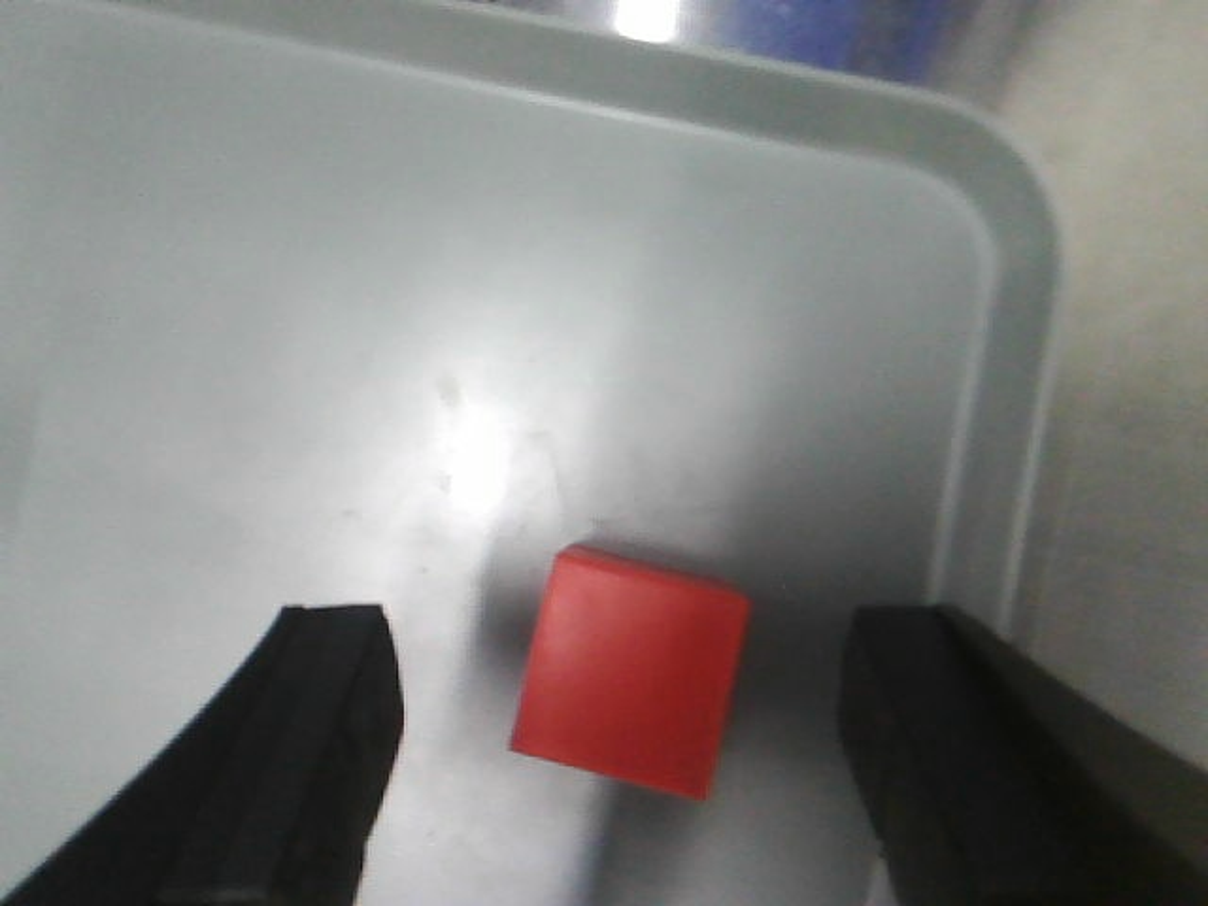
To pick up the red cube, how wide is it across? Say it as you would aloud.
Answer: Four centimetres
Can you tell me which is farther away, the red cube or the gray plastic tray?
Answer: The gray plastic tray
